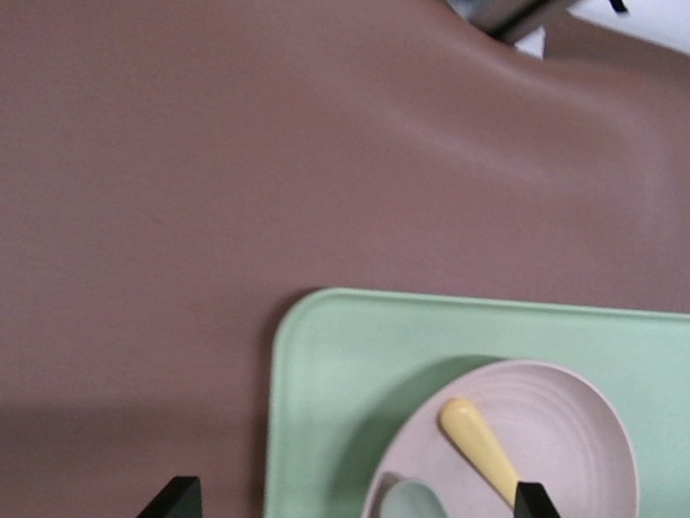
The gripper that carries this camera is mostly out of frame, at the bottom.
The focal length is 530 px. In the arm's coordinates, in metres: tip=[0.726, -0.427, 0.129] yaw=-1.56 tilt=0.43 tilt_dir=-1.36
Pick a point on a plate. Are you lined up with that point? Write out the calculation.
Plate: pixel (561, 435)
Going straight down, the gripper lands at: (276, 431)
Gap right in the image ≈ 0.181 m
Gap up in the image ≈ -0.020 m
Image right, in the arm's axes = (cos(yaw), sin(yaw)) = (cos(-1.56), sin(-1.56)) = (0.011, -1.000)
Image up, in the arm's axes = (-sin(yaw), cos(yaw)) = (1.000, 0.011)
Move = gap right × image right + gap up × image up = 0.181 × (0.011, -1.000) + (-0.020) × (1.000, 0.011) = (-0.018, -0.181) m
Goal = tip + move = (0.726, -0.427) + (-0.018, -0.181) = (0.708, -0.608) m
Distance to move = √((-0.018)² + (-0.181)²) = 0.182 m
Lined up (within 0.02 m)? 0.182 ≥ 0.02, so no
